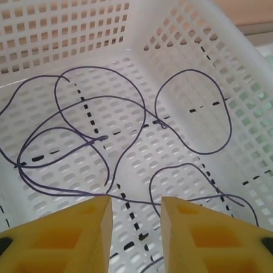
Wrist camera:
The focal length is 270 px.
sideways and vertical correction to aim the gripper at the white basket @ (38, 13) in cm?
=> left 8.4 cm, up 4.4 cm
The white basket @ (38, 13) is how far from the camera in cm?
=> 23.4 cm
